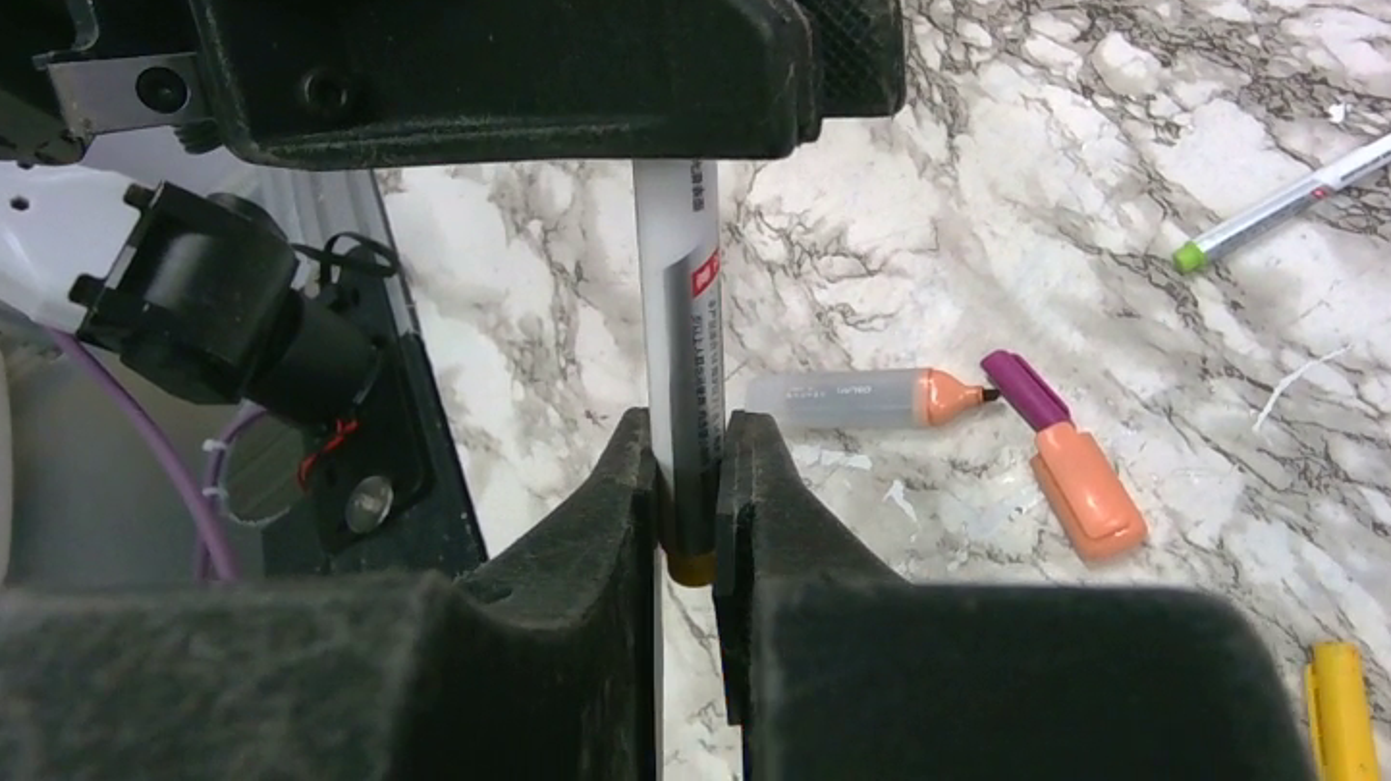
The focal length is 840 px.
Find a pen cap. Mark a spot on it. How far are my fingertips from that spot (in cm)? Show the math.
Where the fingertips would meet: at (704, 427), depth: about 14.9 cm
Pen cap: at (1096, 511), depth: about 27.3 cm
Ahead = object depth - fingertip depth = 27.3 - 14.9 = 12.4 cm
Right of the fingertips: about 12.3 cm
Down from the fingertips: about 4.3 cm
Straight-line distance = sqrt(ahead^2 + right^2 + down^2) = sqrt(12.4^2 + 12.3^2 + 4.3^2) = 18.0 cm
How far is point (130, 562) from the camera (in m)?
0.50
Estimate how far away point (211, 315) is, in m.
0.37
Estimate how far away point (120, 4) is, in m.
0.11
